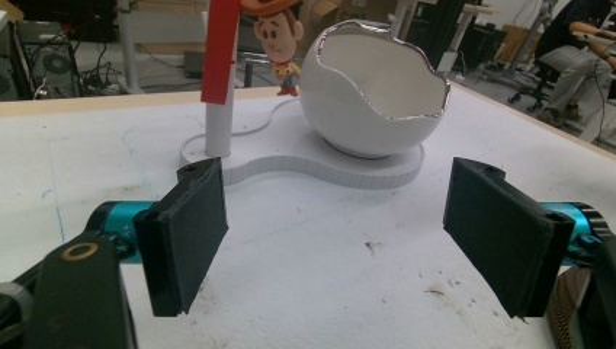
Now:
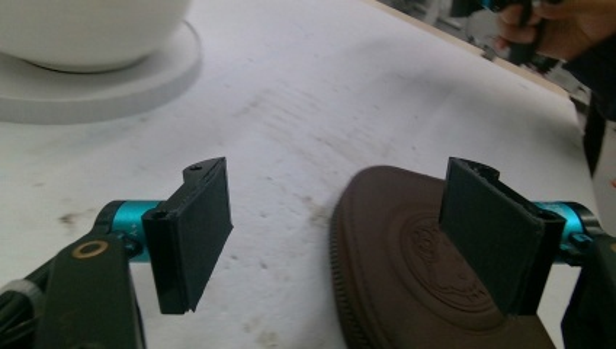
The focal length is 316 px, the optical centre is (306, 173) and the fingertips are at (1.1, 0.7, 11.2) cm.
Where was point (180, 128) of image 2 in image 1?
[416, 204]
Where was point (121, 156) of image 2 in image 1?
[386, 214]
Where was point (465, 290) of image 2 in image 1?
out of view
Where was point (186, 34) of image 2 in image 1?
[417, 148]
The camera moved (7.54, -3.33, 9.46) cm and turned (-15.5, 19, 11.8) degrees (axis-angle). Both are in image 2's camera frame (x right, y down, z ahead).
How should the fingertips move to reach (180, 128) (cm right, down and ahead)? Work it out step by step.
In image 1: (416, 204)
Lens distortion: small
Corrected for the turn = (416, 204) rotated by (15.5, -19, -11.8) degrees = (303, 107)
Disparity in x = 303 - 180 = 123 px
Pixels from centre = 303 - 306 = -3 px
Depth = (focal length * move right - pixels from centre * move ahead) / disparity = (316 * 7.54 - (-3) * 9.46) / 123 = (2382.64 - (-28.38)) / 123 = 2411.02 / 123 = 19.6 cm
Right of the camera = (x - centre x) * depth / focal length = (180 - 306) * 19.6 / 316 = -7.8 cm
Down from the camera = (y - centre y) * depth / focal length = (128 - 173) * 19.6 / 316 = -2.8 cm
Offset = (right, down, depth) - fingertips = (-7.8, -2.8, 19.6) - (1.1, 0.7, 11.2) = (-8.9, -3.5, 8.4) cm
Between the fingers? no
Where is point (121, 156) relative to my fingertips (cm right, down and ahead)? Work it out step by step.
In image 1: (386, 214)
Lens distortion: small
Corrected for the turn = (386, 214) rotated by (15.5, -19, -11.8) degrees = (277, 122)
Disparity in x = 277 - 121 = 156 px
Pixels from centre = 277 - 306 = -29 px
Depth = (focal length * move right - pixels from centre * move ahead) / disparity = (316 * 7.54 - (-29) * 9.46) / 156 = (2382.64 - (-274.34)) / 156 = 2656.98 / 156 = 17.0 cm
Right of the camera = (x - centre x) * depth / focal length = (121 - 306) * 17.0 / 316 = -10.0 cm
Down from the camera = (y - centre y) * depth / focal length = (156 - 173) * 17.0 / 316 = -0.9 cm
Offset = (right, down, depth) - fingertips = (-10.0, -0.9, 17.0) - (1.1, 0.7, 11.2) = (-11.1, -1.6, 5.8) cm
Between the fingers? no
